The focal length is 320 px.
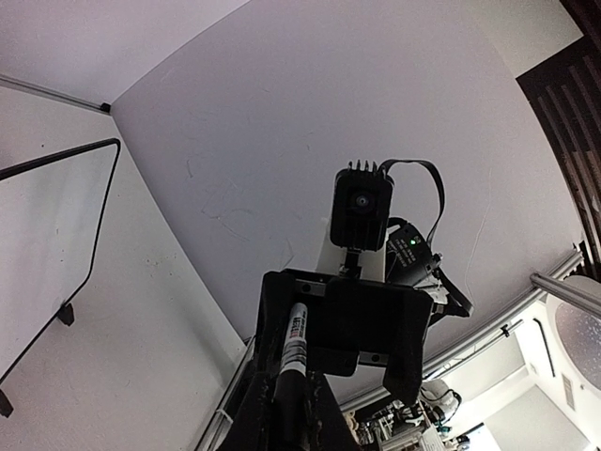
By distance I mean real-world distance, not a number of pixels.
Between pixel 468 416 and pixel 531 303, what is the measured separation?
4.543m

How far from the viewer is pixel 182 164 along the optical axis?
0.768 m

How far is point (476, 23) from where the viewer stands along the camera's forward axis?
0.644 metres

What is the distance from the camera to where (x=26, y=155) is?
39.2cm

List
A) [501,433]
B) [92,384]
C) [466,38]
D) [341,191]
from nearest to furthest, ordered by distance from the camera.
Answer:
1. [341,191]
2. [92,384]
3. [466,38]
4. [501,433]

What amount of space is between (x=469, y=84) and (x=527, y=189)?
305mm

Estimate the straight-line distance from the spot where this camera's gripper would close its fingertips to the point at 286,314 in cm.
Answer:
8.3

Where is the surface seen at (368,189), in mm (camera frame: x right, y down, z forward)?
(46, -19, 189)

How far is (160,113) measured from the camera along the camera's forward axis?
768mm

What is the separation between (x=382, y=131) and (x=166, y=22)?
576mm

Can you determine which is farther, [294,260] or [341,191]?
[294,260]

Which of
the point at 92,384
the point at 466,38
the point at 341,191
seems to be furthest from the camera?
the point at 466,38

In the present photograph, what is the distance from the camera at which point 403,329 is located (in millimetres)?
176

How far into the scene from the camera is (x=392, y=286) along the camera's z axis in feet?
0.668

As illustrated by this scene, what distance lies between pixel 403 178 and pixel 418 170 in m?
0.042

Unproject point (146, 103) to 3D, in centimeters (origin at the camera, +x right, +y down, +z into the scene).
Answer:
(-39.7, -31.6, 77.1)

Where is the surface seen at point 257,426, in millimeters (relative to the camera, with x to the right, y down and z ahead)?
(-8, 48, 63)

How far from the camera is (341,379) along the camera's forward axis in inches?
30.50

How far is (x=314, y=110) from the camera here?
72.0cm

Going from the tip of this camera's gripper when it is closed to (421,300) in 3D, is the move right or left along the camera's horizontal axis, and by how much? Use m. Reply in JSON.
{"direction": "right", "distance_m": 0.081}

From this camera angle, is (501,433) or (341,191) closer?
(341,191)

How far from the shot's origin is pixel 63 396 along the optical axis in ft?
0.867

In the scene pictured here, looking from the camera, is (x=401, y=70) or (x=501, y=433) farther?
(x=501, y=433)

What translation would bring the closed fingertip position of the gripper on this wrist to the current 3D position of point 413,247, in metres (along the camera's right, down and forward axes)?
(0.110, -0.027, 0.184)

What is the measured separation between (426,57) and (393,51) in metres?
0.085

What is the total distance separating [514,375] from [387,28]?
197.80 inches

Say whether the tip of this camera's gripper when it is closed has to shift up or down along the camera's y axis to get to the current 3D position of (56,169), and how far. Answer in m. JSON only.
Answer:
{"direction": "up", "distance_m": 0.093}
